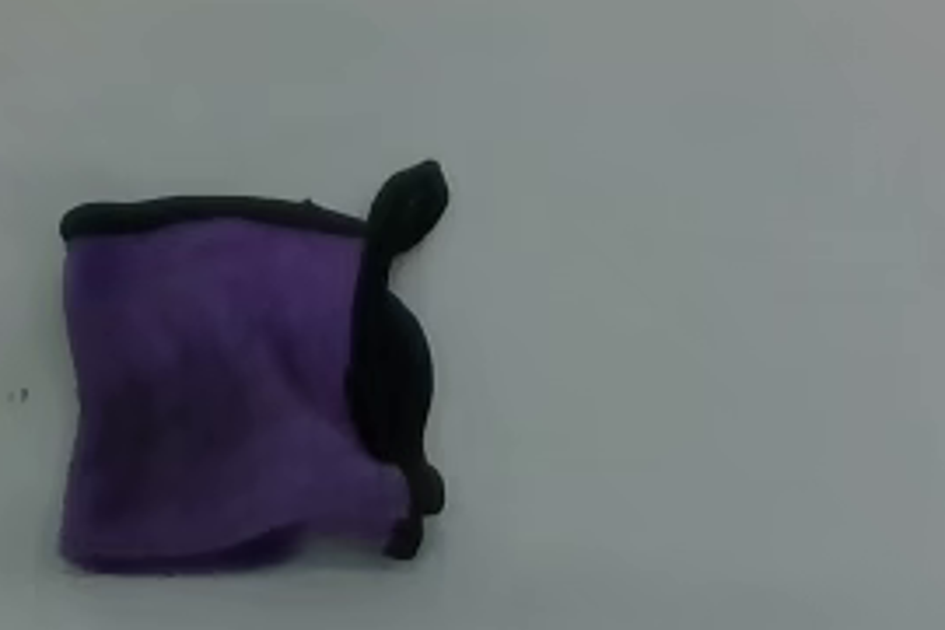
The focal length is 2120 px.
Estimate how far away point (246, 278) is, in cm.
58.9
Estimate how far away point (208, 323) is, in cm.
58.4
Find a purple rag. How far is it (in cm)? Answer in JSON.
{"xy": [250, 358], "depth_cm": 57.6}
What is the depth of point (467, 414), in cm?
58.2
